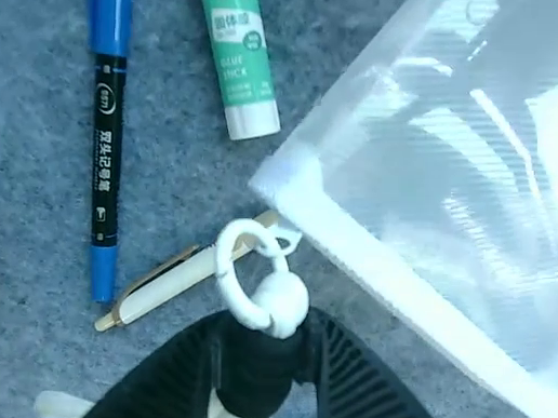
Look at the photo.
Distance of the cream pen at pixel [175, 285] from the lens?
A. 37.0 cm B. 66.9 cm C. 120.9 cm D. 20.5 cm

D. 20.5 cm

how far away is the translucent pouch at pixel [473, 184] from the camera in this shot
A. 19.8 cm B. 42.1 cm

A. 19.8 cm

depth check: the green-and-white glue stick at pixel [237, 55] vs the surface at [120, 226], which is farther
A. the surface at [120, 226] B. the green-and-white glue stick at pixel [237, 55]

A. the surface at [120, 226]

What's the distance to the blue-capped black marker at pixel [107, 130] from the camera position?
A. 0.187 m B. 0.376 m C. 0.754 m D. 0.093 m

A. 0.187 m

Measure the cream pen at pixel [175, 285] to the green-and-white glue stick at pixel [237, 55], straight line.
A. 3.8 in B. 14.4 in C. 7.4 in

A. 3.8 in

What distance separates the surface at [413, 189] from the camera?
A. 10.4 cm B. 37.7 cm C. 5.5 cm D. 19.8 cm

D. 19.8 cm

